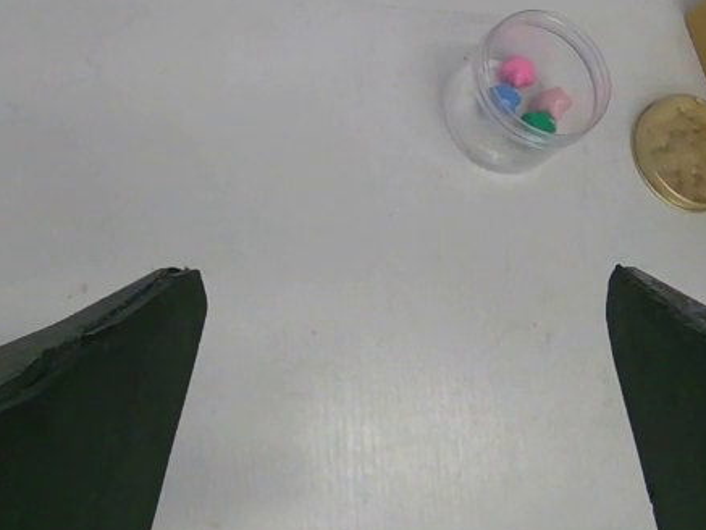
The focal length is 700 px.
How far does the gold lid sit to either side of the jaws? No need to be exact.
0.19 m right.
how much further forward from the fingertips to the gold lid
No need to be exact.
0.26 m.
